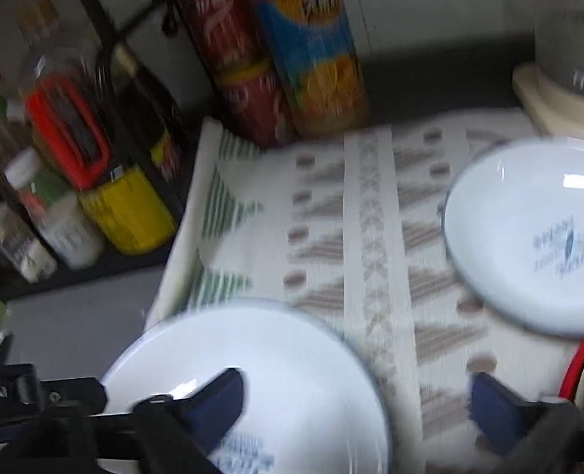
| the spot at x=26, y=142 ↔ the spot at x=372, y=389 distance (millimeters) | 402 |
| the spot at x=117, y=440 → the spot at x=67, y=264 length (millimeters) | 414 |
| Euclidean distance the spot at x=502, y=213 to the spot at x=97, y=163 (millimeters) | 327 |
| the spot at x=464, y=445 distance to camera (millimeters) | 213 |
